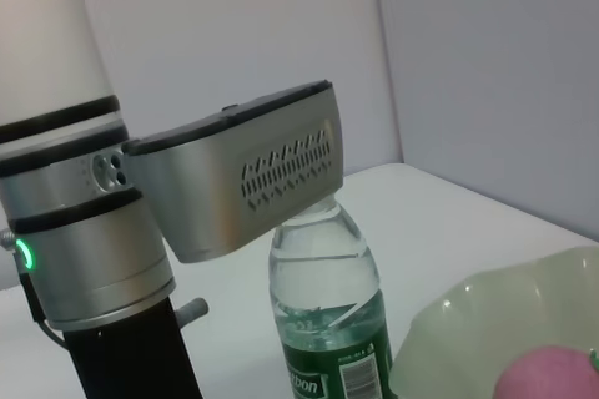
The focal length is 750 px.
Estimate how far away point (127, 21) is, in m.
0.755
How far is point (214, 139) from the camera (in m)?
0.261
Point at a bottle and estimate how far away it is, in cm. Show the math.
Position in the image: (326, 294)
Edges: (282, 342), (385, 321)
Size in the image = sqrt((385 - 282)**2 + (342 - 321)**2) = 105 px
True size ~ 5.6 cm
Depth = focal length * true size / size in the image = 750 * 5.6 / 105 = 40.0 cm
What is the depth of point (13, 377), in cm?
61.4
